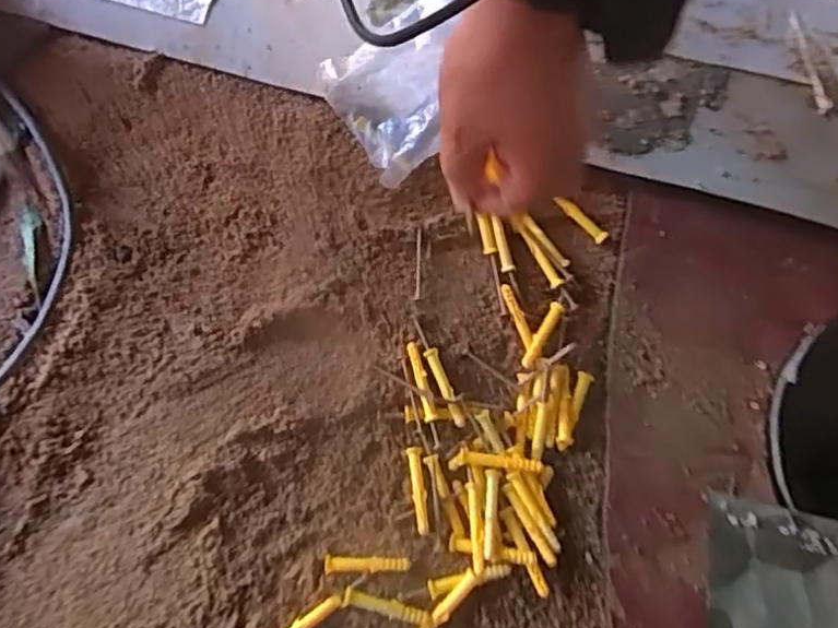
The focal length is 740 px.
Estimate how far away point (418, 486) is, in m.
0.509
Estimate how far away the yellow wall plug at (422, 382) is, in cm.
53.4
